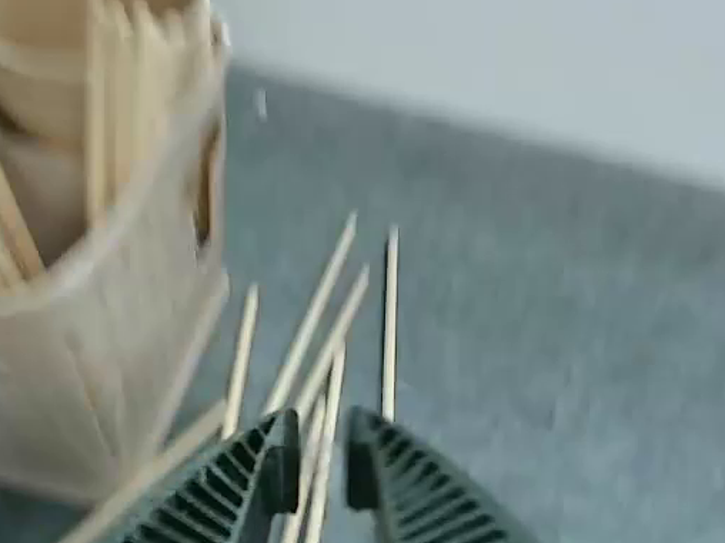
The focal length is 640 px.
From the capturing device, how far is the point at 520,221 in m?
0.418

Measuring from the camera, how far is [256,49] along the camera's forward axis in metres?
0.512

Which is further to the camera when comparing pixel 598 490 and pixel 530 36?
pixel 530 36

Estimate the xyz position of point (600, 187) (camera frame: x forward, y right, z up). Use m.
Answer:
(0.450, 0.164, 0.058)

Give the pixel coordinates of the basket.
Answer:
(64, 369)

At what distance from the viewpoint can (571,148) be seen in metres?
0.474

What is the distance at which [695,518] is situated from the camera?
0.991 feet

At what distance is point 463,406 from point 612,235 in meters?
0.170

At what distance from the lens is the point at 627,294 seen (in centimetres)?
38.7

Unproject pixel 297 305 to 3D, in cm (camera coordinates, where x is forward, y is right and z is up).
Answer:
(35.5, -3.6, -1.9)

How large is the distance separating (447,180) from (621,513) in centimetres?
23.1

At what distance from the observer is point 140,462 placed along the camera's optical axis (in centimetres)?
28.1

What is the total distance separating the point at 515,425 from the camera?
322 millimetres

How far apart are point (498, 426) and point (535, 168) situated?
0.682 feet

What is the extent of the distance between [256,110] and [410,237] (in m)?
0.156

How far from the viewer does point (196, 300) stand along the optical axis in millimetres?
304

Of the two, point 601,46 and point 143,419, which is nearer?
point 143,419
